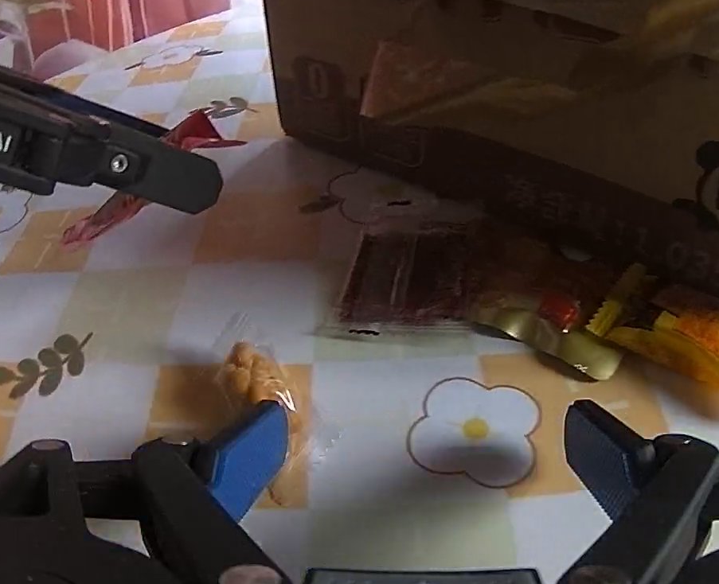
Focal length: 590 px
Measured from the camera, the yellow packet located at <707, 344> is 16.7cm away.
Straight-line distance, the gold-edged packet located at <545, 327> to the yellow packet located at <707, 344>: 5.5cm.
The distance between the lens and the spot at pixel <474, 98> is 16.3cm.
The depth of the dark flat packet located at <412, 281> is 22.1cm.
From the lens, the gold-edged packet located at <545, 327> is about 19.3cm away.
The 3D distance between the dark flat packet located at <412, 281> and the spot at pixel <453, 582> comes to 16.8cm.
The spot at pixel <84, 344> lies at a distance from the spot at pixel <255, 209> of about 10.2cm.
